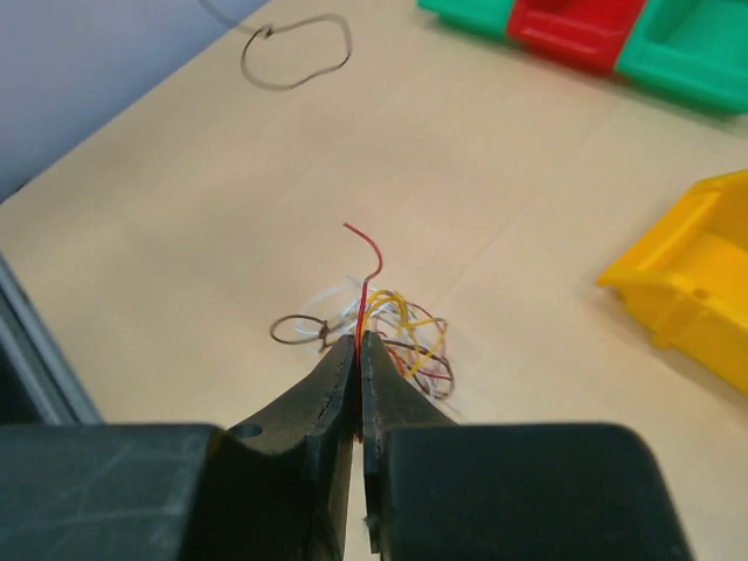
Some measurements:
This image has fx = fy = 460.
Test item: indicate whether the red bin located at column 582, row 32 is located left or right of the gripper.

Right

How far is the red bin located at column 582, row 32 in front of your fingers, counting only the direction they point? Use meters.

0.381 m

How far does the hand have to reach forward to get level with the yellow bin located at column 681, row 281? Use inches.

3.5 in

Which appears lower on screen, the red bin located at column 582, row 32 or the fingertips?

The fingertips

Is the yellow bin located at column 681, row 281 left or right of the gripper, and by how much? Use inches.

7.2 in right

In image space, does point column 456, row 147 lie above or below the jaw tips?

Above

